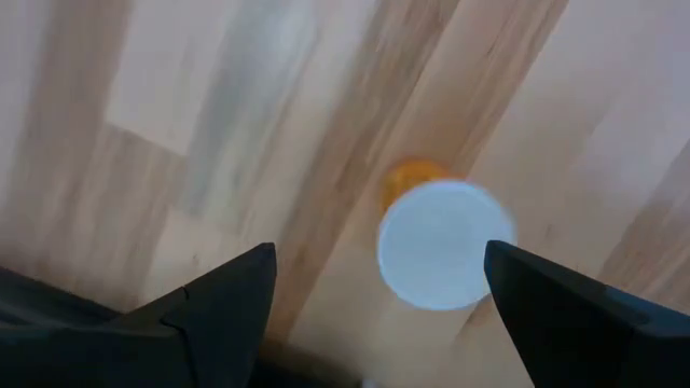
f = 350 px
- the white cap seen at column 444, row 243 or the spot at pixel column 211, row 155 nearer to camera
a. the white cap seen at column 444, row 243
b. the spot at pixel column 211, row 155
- a
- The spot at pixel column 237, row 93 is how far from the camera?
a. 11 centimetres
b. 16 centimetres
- b
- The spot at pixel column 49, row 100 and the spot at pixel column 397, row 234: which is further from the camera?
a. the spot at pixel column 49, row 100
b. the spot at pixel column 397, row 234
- a
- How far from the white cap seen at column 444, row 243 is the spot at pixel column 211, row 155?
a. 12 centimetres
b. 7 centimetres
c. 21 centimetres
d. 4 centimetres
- a
